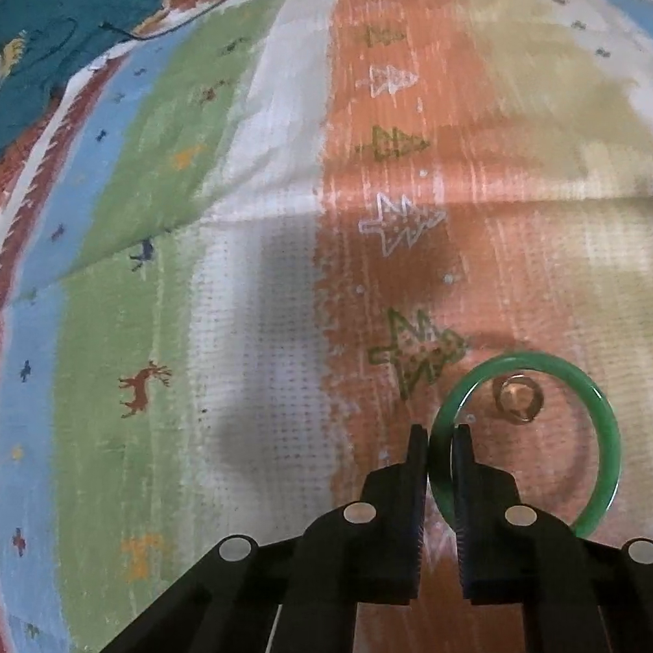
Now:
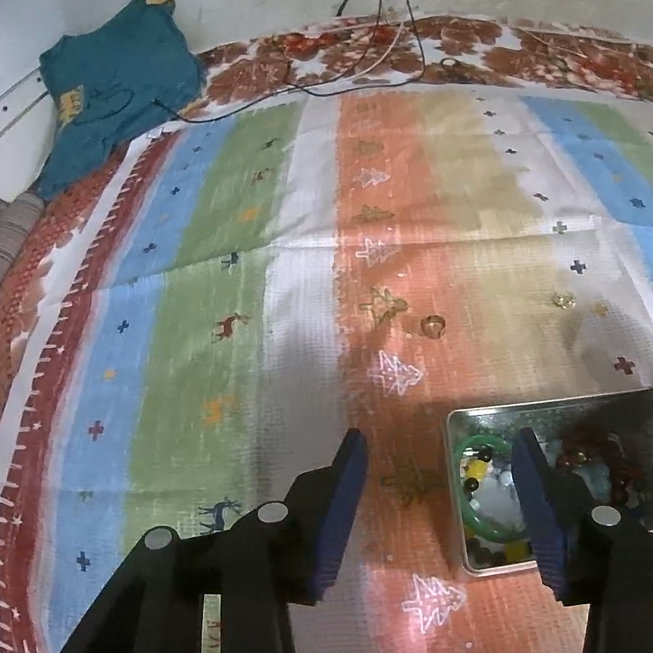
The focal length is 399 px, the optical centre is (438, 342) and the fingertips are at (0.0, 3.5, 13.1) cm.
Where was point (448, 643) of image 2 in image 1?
out of view
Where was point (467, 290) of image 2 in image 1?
[575, 309]
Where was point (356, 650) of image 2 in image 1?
out of view
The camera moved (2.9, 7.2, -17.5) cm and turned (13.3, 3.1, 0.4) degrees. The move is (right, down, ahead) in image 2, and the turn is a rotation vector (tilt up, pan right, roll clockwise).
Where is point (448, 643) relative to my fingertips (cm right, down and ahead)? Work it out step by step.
Same point in image 1: out of view, so can't triangulate
Depth ≈ 18.8 cm
Right of the camera ≈ 0.6 cm
Down from the camera ≈ 18.0 cm
From the fingertips = (right, down, depth) - fingertips = (0.6, 18.0, 18.8) - (0.0, 3.5, 13.1) = (0.6, 14.5, 5.7) cm
Between the fingers? no
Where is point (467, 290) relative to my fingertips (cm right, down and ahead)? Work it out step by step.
Same point in image 1: (575, 309)
Lens distortion: small
Corrected for the turn = (575, 309) rotated by (-13.3, -3.1, -0.4) degrees = (552, 401)
Disparity in y = 401 - 290 = 111 px
Pixels from centre = 401 - 342 = 59 px
Depth = (focal length × move down - pixels from centre × move ahead) / disparity = (399 × 7.2 - 59 × (-17.5)) / 111 = (2872.8 - (-1032.5)) / 111 = 3905.3 / 111 = 35.2 cm
Right of the camera = (x - centre x) × depth / focal length = (467 - 438) × 35.2 / 399 = 2.6 cm
Down from the camera = (y - centre y) × depth / focal length = (290 - 342) × 35.2 / 399 = -4.6 cm
From the fingertips = (right, down, depth) - fingertips = (2.6, -4.6, 35.2) - (0.0, 3.5, 13.1) = (2.6, -8.1, 22.1) cm
Between the fingers? no
